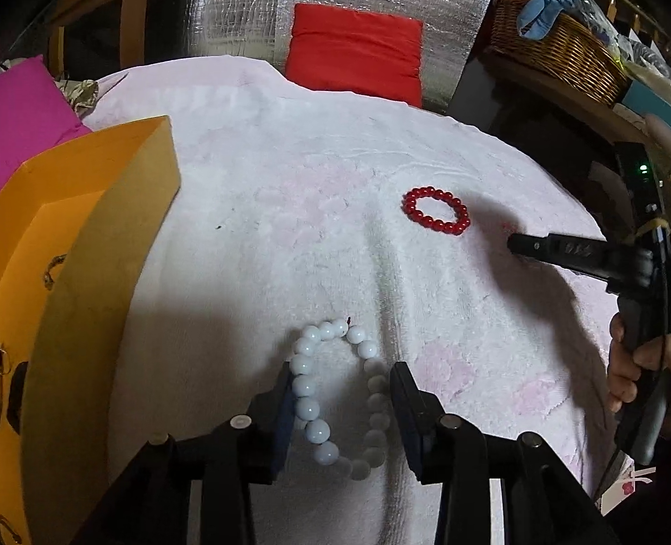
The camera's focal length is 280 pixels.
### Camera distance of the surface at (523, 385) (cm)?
around 13.5 cm

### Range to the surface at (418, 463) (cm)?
around 6.3 cm

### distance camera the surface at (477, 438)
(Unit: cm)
around 6.2 cm

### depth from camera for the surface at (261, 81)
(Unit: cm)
around 41.4 cm

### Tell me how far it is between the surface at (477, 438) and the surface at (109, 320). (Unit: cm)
around 16.3 cm

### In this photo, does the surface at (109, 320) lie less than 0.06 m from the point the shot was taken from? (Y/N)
N

